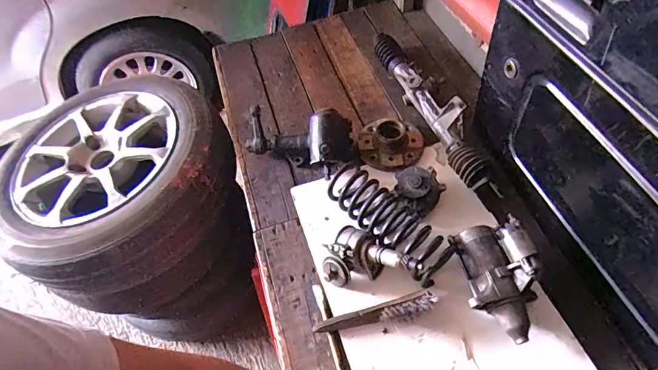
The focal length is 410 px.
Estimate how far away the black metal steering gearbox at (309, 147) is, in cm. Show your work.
Edges: (247, 146), (358, 152)
Real span across the line of sight ~ 24.3 cm
Span in pixels = sqrt((358 - 247)**2 + (152 - 146)**2) = 111 px
Distance from the camera = focal length * real span / span in pixels = 410 * 24.3 / 111 = 89.8 cm
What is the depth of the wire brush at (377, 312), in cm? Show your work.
Edges: (315, 332), (436, 295)
Real span across the line of sight ~ 21.3 cm
Span in pixels = sqrt((436 - 315)**2 + (332 - 295)**2) = 127 px
Distance from the camera = focal length * real span / span in pixels = 410 * 21.3 / 127 = 68.8 cm
